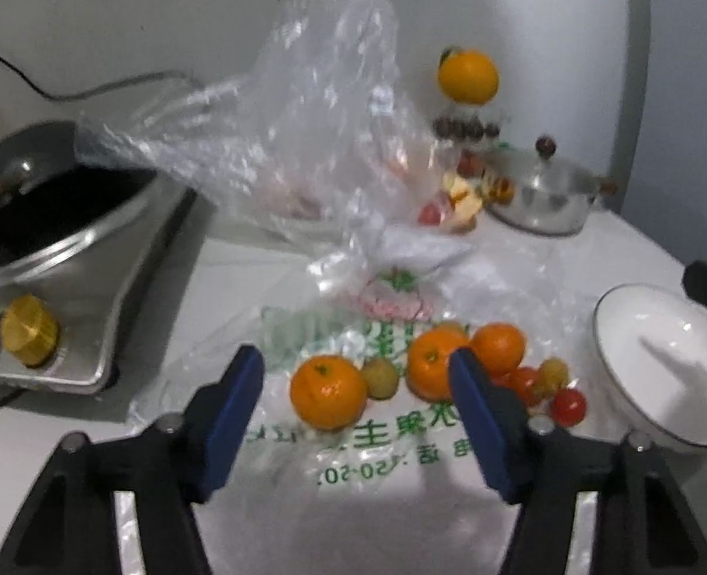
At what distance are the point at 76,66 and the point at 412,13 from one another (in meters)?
0.57

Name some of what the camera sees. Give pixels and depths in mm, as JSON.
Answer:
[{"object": "flattened plastic bag", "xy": [391, 471], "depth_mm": 180}, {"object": "small yellowish fruit", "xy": [381, 378], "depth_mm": 211}, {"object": "wok", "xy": [52, 213], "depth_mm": 232}]

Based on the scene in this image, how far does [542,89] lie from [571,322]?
1.932 feet

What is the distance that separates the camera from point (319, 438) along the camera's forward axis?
0.20 metres

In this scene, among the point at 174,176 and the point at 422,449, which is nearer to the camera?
the point at 422,449

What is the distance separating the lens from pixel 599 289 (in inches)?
11.84

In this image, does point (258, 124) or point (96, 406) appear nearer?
point (96, 406)

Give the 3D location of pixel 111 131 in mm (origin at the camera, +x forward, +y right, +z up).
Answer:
(281, -252, 156)

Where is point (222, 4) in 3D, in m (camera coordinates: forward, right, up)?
(0.391, -0.202, 0.427)

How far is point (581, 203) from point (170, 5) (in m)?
0.65

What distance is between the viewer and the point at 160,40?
39.7cm

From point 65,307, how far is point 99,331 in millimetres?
40

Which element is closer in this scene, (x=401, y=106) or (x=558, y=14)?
(x=401, y=106)

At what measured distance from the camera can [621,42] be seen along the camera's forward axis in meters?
0.53

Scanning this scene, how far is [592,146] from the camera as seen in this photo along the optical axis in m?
0.69

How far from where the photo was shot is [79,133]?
263 millimetres

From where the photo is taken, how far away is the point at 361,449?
191mm

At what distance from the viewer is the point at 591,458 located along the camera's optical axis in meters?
0.07
